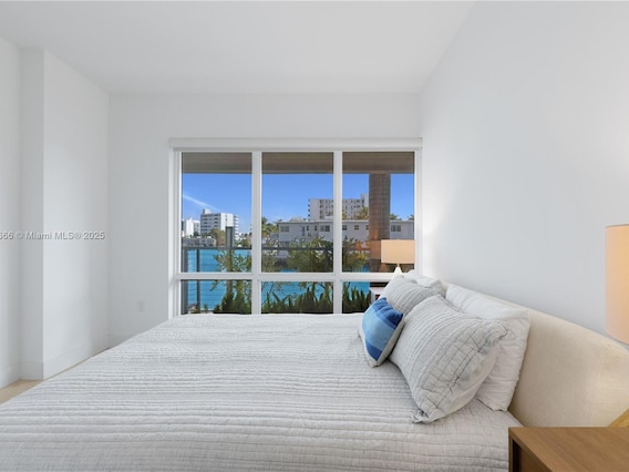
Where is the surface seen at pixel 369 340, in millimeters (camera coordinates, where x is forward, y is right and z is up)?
(1790, 257, -491)

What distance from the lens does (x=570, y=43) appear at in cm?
150

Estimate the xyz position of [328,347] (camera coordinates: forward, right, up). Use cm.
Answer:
(198, 7, -58)

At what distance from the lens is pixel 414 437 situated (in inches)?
46.6

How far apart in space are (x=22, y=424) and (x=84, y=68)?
3.26 m

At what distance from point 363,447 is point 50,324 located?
10.2 feet

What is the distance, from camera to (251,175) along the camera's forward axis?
406 centimetres

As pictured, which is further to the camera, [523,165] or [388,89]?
[388,89]

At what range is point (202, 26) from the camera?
2708 mm

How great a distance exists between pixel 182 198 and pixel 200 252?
609 mm

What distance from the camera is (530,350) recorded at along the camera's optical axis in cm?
137

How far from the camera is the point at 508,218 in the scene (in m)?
1.99

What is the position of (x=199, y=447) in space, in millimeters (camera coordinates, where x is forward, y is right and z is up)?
(1164, -349, -643)

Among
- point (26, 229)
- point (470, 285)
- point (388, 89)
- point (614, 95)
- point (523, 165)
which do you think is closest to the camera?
point (614, 95)

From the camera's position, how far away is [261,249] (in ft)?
13.4

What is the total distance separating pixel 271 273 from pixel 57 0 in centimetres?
277

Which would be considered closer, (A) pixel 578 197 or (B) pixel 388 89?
(A) pixel 578 197

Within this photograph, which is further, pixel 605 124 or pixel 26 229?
pixel 26 229

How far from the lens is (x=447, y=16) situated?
101 inches

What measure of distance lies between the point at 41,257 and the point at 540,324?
11.5 feet

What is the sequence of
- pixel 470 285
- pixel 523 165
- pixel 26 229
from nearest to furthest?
pixel 523 165 → pixel 470 285 → pixel 26 229

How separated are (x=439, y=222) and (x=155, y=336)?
2373 millimetres

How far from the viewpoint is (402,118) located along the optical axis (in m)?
3.90
